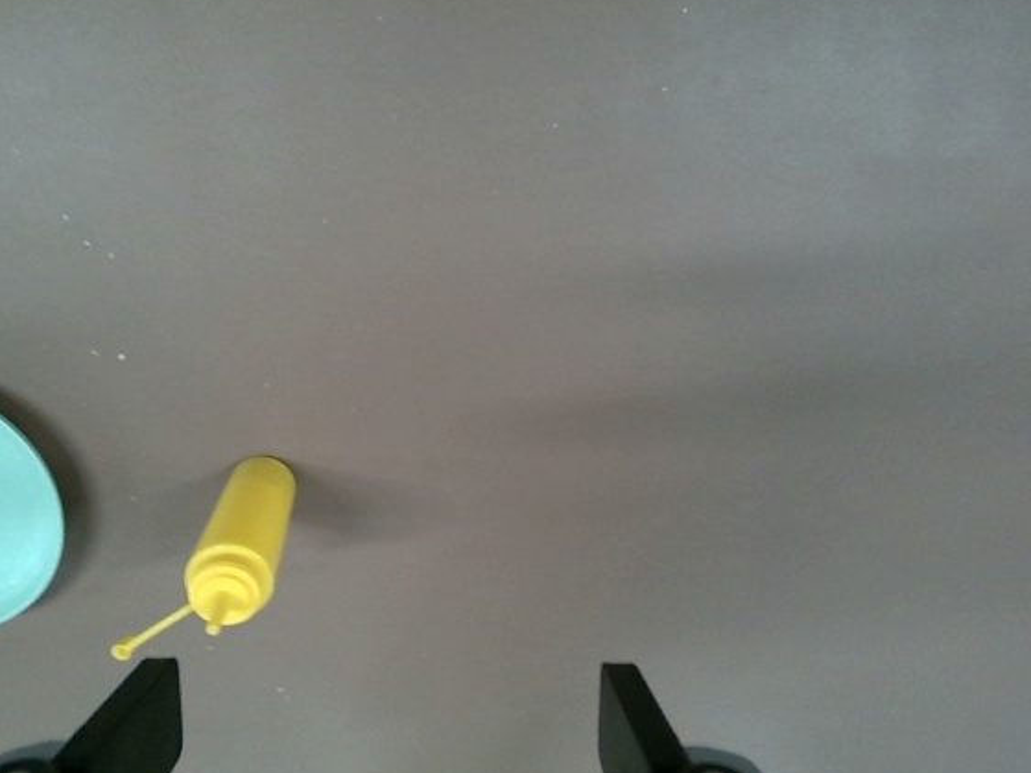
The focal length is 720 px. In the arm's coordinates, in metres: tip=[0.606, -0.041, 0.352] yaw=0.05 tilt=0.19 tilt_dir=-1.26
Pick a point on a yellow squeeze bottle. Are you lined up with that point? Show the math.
Yellow squeeze bottle: at (229, 576)
Going straight down, the gripper lands at: (399, 354)
Gap right in the picture ~ -0.094 m
Gap up in the picture ~ -0.089 m
Picture right, in the arm's axes = (cos(yaw), sin(yaw)) = (cos(0.05), sin(0.05)) = (0.999, 0.050)
Picture up, in the arm's axes = (-sin(yaw), cos(yaw)) = (-0.050, 0.999)
Move = gap right * picture right + gap up * picture up = -0.094 * (0.999, 0.050) + (-0.089) * (-0.050, 0.999) = (-0.089, -0.094) m
New position = tip + move = (0.606, -0.041) + (-0.089, -0.094) = (0.517, -0.135) m
Length of the move = sqrt((-0.089)**2 + (-0.094)**2) = 0.129 m
Lined up (within 0.02 m)? 0.129 >= 0.02, so no
